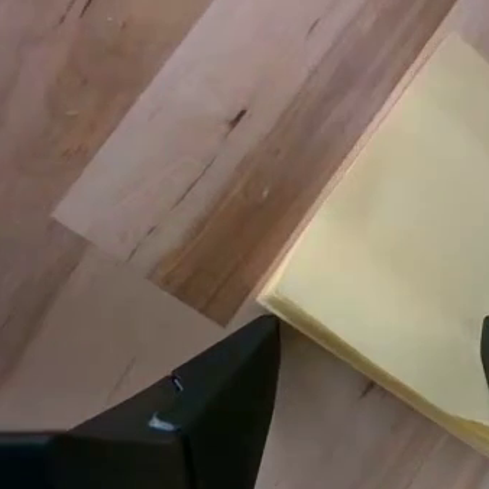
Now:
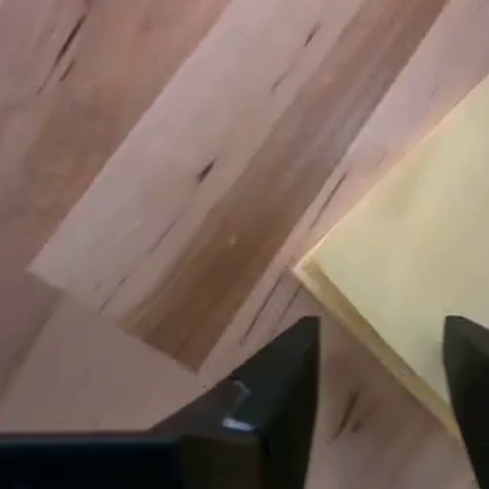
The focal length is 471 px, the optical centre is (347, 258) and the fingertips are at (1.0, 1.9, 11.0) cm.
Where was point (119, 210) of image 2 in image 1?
[146, 156]
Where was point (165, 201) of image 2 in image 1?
[195, 148]
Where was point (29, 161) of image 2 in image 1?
[51, 98]
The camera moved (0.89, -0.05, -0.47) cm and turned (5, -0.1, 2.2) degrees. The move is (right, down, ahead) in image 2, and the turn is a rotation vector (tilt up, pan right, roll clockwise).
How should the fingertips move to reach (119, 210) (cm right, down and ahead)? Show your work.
Same point in image 1: (146, 156)
Lens distortion: small
With the camera's turn undone = (146, 156) rotated by (-5, 0.1, -2.2) degrees = (147, 206)
Disparity in x = 147 - 119 = 28 px
Pixels from centre = 147 - 347 = -200 px
Depth = (focal length * move right - pixels from centre * move ahead) / disparity = (471 * 0.89 - (-200) * (-0.47)) / 28 = (419.19 - 94) / 28 = 325.19 / 28 = 11.6 cm
Right of the camera = (x - centre x) * depth / focal length = (119 - 347) * 11.6 / 471 = -5.6 cm
Down from the camera = (y - centre y) * depth / focal length = (210 - 258) * 11.6 / 471 = -1.2 cm
From the fingertips = (right, down, depth) - fingertips = (-5.6, -1.2, 11.6) - (1.0, 1.9, 11.0) = (-6.6, -3.1, 0.6) cm
Is that point where the fingertips would close? no
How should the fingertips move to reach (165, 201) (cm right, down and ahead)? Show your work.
Same point in image 1: (195, 148)
Lens distortion: small
With the camera's turn undone = (195, 148) rotated by (-5, 0.1, -2.2) degrees = (195, 196)
Disparity in x = 195 - 165 = 30 px
Pixels from centre = 195 - 347 = -152 px
Depth = (focal length * move right - pixels from centre * move ahead) / disparity = (471 * 0.89 - (-152) * (-0.47)) / 30 = (419.19 - 71.44) / 30 = 347.75 / 30 = 11.6 cm
Right of the camera = (x - centre x) * depth / focal length = (165 - 347) * 11.6 / 471 = -4.5 cm
Down from the camera = (y - centre y) * depth / focal length = (201 - 258) * 11.6 / 471 = -1.4 cm
From the fingertips = (right, down, depth) - fingertips = (-4.5, -1.4, 11.6) - (1.0, 1.9, 11.0) = (-5.5, -3.3, 0.6) cm
Is that point where the fingertips would close? no
